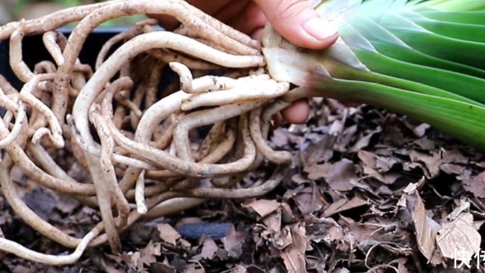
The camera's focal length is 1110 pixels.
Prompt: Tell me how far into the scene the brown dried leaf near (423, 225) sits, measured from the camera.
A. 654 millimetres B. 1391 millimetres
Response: A.

